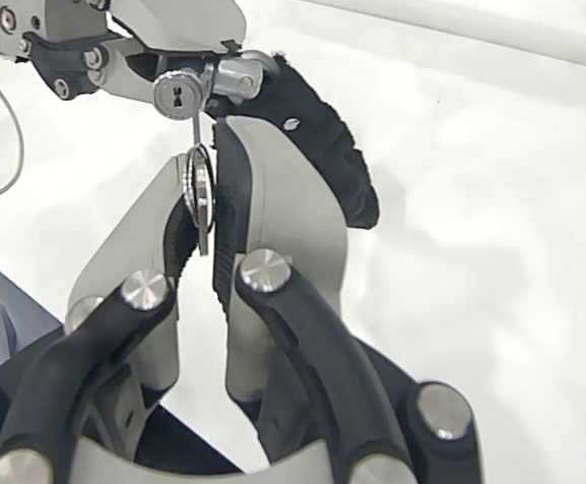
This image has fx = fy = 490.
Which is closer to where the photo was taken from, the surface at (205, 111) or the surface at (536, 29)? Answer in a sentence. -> Pretty sure it's the surface at (205, 111).
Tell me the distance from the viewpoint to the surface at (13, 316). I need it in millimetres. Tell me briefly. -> Approximately 685 millimetres.
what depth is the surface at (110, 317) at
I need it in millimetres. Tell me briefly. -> About 81 millimetres from the camera.
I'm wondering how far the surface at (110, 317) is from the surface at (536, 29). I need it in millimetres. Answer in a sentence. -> The distance is about 383 millimetres.
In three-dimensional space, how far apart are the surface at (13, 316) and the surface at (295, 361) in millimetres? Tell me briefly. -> Roughly 736 millimetres.
